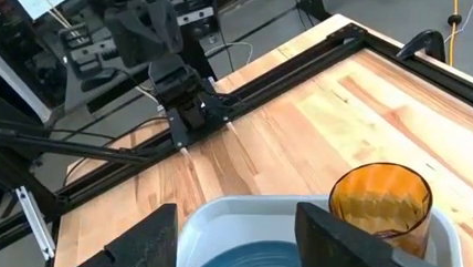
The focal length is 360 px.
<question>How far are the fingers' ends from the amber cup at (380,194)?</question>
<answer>32.6 cm</answer>
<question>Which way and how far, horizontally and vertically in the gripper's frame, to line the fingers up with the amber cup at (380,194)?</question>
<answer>right by 17.6 cm, down by 11.7 cm</answer>
